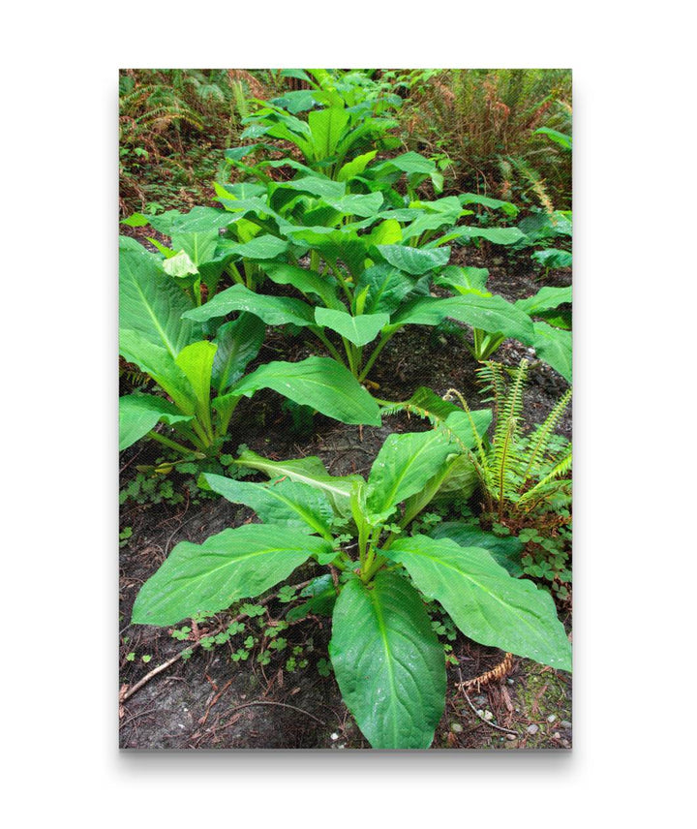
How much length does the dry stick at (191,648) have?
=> 0.52 meters
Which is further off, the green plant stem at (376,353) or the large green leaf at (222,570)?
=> the green plant stem
